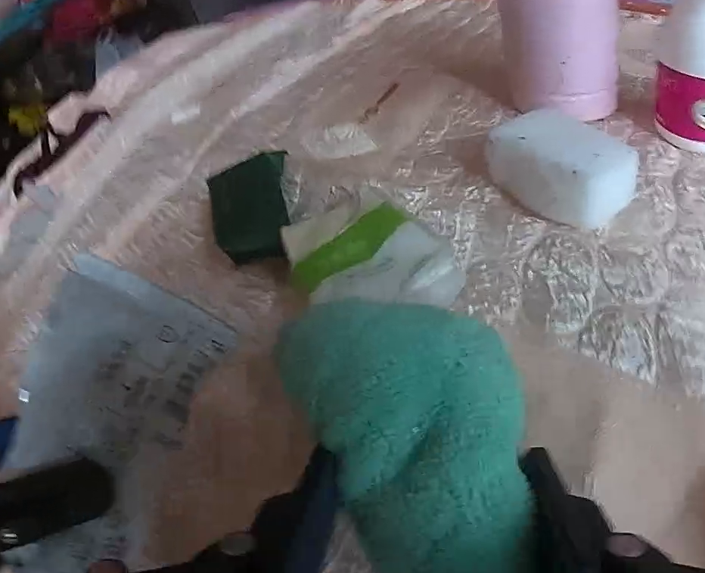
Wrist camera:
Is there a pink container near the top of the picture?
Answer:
Yes, there is.
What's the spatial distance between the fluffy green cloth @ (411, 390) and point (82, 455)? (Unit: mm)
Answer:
99 millimetres.
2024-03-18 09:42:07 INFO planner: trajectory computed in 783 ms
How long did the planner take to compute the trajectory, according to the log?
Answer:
The planner took 783 ms to compute the trajectory.
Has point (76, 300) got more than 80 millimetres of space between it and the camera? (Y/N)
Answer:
Y.
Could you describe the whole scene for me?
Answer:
A gripper with dark jaws is over a table covered in a shiny, peach-coloured patterned sheet, with a fluffy green cloth between the jaws. Around it are a dark green block-like item, a white and green packet, a greyish printed packet and a white block with rounded edges. A pink container and part of a white bottle with a pink label stand near the top, and there is some colourful clutter in the top left corner.
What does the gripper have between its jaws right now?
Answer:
It has a fluffy green cloth between its jaws.
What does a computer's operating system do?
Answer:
It manages the computer's hardware and lets other programs run on it.
